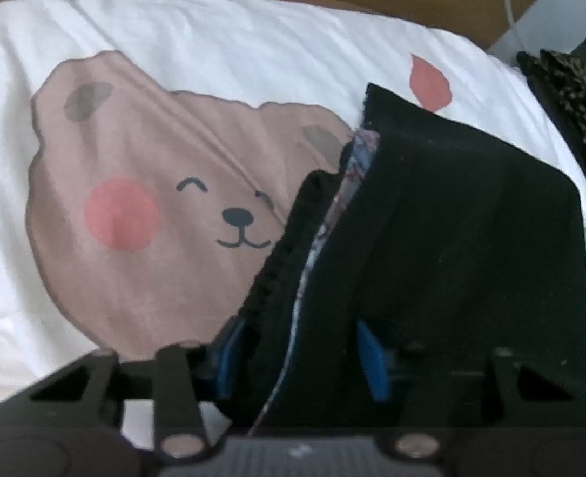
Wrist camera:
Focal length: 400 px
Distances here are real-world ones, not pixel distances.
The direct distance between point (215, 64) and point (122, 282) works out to six inches.
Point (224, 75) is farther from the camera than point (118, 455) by seven inches.
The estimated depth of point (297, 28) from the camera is twelve inches.
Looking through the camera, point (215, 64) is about nine inches away.
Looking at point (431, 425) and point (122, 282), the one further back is point (122, 282).
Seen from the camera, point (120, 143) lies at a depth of seven inches.
